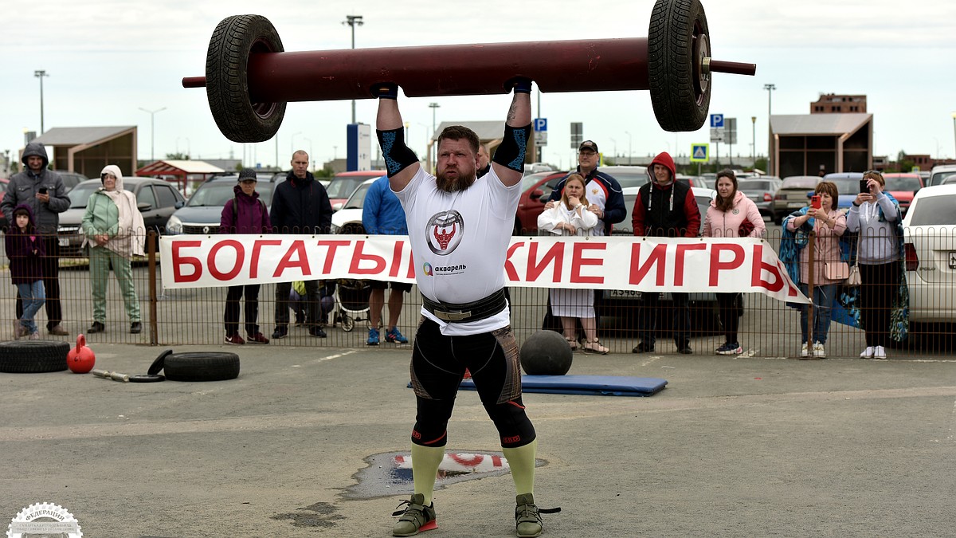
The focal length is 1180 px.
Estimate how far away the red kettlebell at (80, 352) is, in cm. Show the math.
Edges: (80, 333), (80, 373)
Actual size ≈ 36.6 cm
Apparent size = 373 - 333 = 40 px
Distance from the camera = focal length × actual size / apparent size = 1180 × 36.6 / 40 = 1079.7 cm
